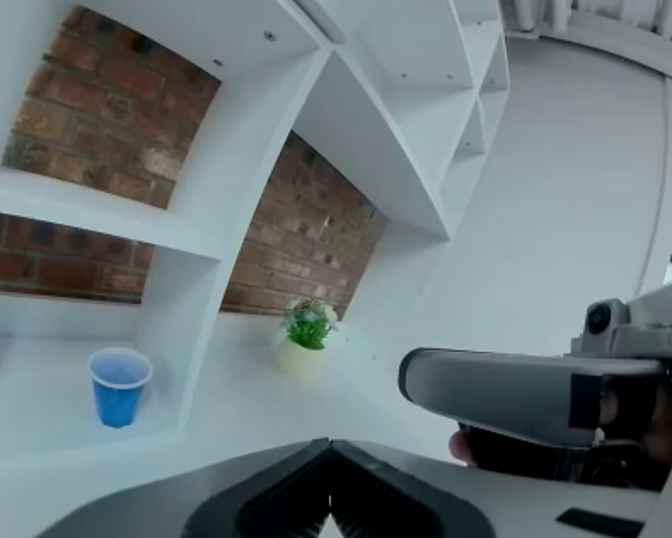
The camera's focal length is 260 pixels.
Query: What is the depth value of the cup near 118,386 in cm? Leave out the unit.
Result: 19.5
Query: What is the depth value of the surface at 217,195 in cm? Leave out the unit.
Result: 27.8
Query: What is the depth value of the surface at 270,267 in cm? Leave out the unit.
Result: 71.4
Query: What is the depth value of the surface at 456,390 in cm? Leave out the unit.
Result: 8.7
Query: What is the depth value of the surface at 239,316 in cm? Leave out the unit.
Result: 56.6
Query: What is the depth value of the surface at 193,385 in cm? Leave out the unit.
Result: 25.7
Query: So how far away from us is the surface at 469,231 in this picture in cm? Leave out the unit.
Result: 79.2
